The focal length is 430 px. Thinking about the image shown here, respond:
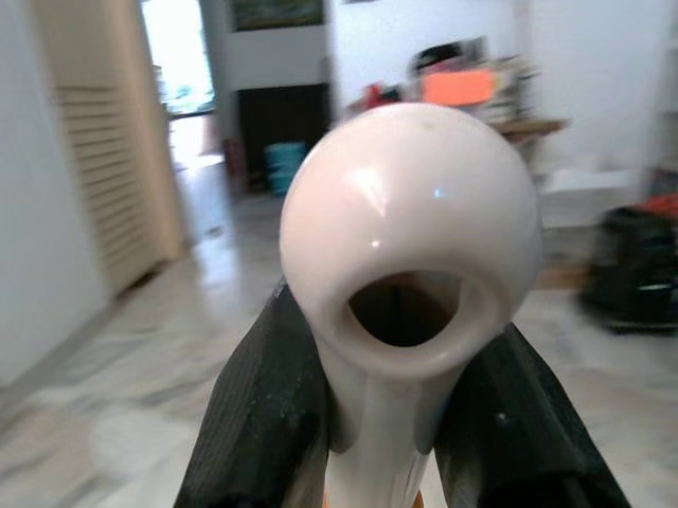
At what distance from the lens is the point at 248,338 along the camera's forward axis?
72mm

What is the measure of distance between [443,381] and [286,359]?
2.3cm

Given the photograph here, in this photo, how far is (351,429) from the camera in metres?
0.07

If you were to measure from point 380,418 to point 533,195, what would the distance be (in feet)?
0.13

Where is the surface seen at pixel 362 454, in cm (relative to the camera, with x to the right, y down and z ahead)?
(0.3, 3.5, 7.5)

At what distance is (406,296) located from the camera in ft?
0.20

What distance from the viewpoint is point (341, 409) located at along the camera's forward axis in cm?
6.7

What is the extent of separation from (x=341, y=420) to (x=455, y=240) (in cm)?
3.5

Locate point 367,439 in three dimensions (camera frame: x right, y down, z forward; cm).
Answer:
(0.4, 3.1, 7.1)

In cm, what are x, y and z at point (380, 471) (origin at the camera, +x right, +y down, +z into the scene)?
(0.7, 4.1, 8.0)

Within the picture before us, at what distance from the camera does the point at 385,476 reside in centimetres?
8.2

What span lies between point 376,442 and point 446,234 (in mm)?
38

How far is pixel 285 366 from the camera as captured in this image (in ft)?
0.21

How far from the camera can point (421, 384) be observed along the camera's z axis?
0.06m

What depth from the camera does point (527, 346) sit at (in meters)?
0.07

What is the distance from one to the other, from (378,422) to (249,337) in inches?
0.98

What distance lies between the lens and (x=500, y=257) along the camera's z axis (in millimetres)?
59
